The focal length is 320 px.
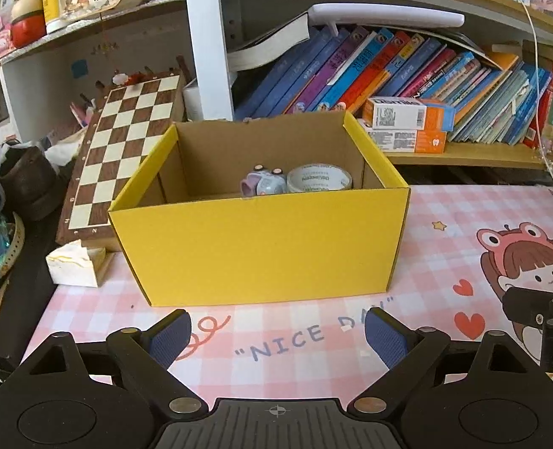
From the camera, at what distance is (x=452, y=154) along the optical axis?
46.6 centimetres

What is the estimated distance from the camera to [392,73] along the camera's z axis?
1.470 ft

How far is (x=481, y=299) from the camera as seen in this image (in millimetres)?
271

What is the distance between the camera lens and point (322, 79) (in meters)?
0.454

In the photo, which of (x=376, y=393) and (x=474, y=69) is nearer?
(x=376, y=393)

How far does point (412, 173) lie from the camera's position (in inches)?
20.14

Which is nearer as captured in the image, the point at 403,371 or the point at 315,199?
the point at 403,371

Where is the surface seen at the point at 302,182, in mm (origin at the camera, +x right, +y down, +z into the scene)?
(36, -58, 429)

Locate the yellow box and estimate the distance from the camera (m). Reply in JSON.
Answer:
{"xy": [261, 249], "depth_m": 0.252}

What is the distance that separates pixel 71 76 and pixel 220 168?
0.537m

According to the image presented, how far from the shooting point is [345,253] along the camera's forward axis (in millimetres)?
259

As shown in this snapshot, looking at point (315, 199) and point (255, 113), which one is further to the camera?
point (255, 113)

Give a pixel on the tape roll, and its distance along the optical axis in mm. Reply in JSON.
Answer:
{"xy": [319, 178], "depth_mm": 434}

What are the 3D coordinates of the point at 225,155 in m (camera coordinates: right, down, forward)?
(-0.071, -0.095, 0.424)

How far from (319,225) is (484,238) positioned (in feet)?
0.866

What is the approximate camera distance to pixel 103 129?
15.83 inches

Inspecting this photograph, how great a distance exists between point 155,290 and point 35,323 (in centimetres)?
16.8

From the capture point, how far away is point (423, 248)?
0.343m

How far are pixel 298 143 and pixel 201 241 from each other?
9.02 inches
